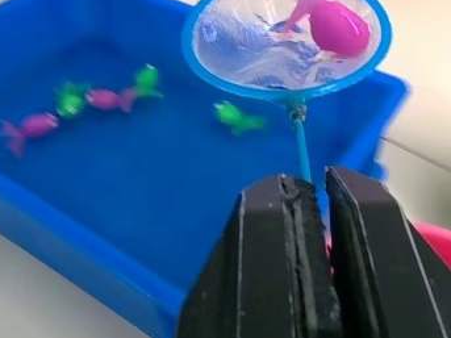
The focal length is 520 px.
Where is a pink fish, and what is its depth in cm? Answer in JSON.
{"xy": [104, 100], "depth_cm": 37.2}
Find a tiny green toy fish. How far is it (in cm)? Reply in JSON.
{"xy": [229, 115], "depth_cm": 36.2}
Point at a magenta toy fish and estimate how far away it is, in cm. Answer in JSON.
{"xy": [37, 126], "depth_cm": 35.5}
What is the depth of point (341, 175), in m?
0.087
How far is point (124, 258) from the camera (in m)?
0.226
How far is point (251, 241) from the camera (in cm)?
6.7
